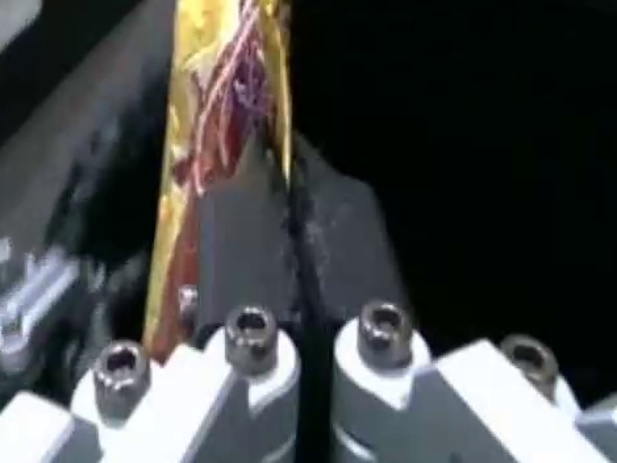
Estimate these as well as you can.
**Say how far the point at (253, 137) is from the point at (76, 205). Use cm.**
Roughly 11.8 cm in a straight line.

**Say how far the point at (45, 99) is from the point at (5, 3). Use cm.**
Roughly 13.0 cm in a straight line.

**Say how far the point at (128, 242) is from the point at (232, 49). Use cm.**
Roughly 12.2 cm in a straight line.

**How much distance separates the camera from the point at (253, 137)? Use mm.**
133 mm, roughly.

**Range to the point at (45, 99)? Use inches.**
It's about 27.9 in away.

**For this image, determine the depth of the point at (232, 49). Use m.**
That's 0.137 m.

